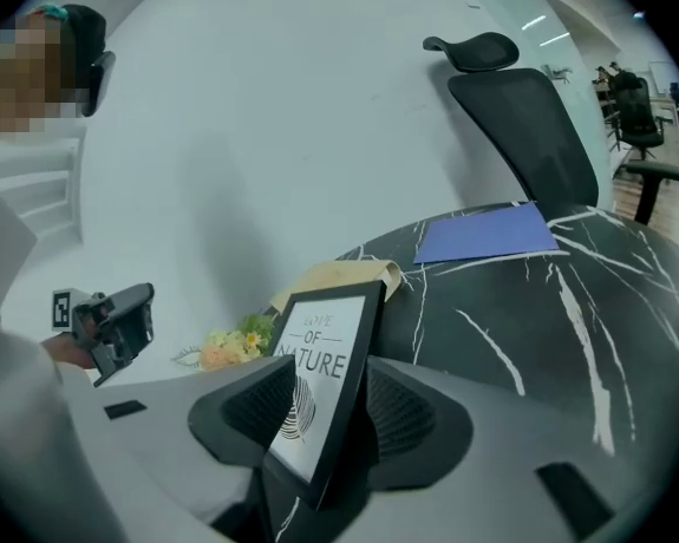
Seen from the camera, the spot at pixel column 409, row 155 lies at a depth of 47 cm.
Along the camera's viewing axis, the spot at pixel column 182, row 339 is 59 cm out.
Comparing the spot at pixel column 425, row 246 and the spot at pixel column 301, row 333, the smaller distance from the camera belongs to the spot at pixel column 301, row 333.
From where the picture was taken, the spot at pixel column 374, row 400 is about 9 cm away.
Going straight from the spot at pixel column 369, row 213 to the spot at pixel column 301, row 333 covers 43 cm.
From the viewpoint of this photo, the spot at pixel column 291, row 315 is 23 cm away.
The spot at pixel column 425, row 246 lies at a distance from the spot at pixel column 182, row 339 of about 95 cm.
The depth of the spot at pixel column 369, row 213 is 53 cm.
